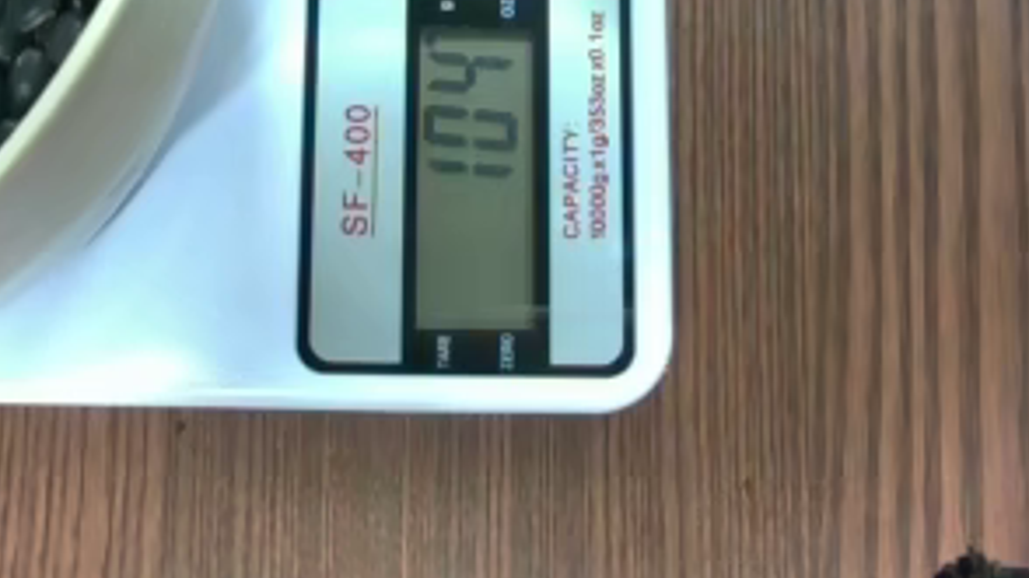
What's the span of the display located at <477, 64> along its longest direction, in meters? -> 0.052
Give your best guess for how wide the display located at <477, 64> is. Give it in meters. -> 0.020
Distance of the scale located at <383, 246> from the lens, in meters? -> 0.191
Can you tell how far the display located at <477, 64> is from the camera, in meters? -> 0.196
